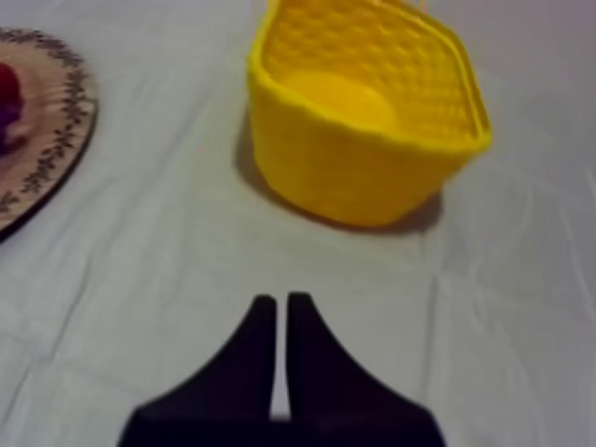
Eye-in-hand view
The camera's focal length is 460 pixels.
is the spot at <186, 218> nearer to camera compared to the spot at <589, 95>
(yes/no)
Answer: yes
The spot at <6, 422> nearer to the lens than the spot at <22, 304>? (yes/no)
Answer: yes
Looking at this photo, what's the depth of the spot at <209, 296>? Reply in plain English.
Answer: Around 29.8 cm.
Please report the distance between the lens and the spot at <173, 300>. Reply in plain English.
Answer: Approximately 29.0 cm.
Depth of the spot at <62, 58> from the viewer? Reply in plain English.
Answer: The camera is 38.4 cm from the spot at <62, 58>.
